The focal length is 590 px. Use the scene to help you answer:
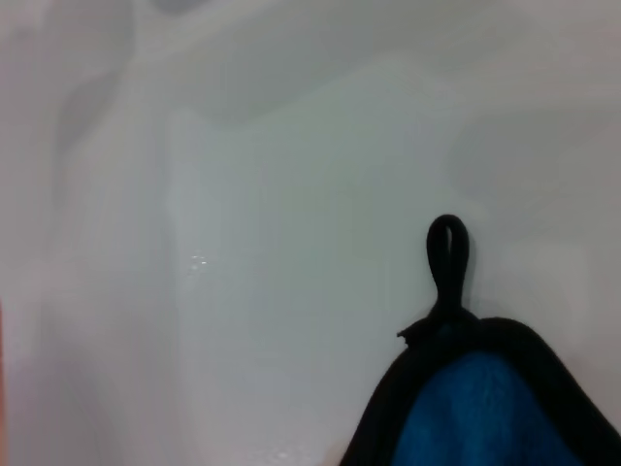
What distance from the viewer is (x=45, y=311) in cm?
26.5

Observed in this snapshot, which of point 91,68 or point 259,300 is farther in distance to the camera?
point 91,68

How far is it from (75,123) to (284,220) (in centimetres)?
14.2

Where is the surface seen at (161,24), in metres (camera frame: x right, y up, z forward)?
(-0.088, 0.119, 0.336)

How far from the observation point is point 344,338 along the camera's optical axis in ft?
0.727

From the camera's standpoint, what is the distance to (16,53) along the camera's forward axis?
0.361 m

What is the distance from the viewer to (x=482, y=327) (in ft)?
0.664

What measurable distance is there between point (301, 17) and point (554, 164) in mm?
154

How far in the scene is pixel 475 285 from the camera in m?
0.218

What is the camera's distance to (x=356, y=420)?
20.6 cm

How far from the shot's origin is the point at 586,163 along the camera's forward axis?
0.230 m

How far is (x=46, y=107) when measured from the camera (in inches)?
13.00

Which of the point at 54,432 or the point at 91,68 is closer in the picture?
the point at 54,432

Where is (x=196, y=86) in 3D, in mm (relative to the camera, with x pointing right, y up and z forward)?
(-63, 77, 306)

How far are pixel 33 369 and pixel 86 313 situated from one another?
0.031 m

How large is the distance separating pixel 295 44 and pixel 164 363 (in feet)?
0.559

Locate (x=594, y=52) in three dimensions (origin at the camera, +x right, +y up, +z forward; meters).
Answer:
(0.118, 0.077, 0.253)

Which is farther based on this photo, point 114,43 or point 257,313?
point 114,43

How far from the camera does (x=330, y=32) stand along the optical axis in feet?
0.981

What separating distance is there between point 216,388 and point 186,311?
0.037 m
